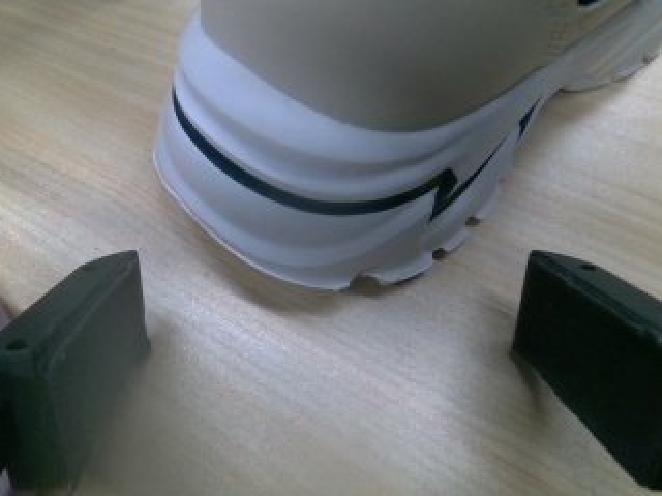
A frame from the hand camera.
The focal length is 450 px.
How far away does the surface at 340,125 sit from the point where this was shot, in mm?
75 mm
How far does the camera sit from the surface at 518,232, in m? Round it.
0.12 m
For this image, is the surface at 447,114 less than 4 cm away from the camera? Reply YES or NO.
NO
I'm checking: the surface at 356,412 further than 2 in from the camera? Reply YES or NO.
YES
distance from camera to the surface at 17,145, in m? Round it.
0.12 m
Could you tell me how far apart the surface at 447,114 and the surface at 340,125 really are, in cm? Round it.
2 cm
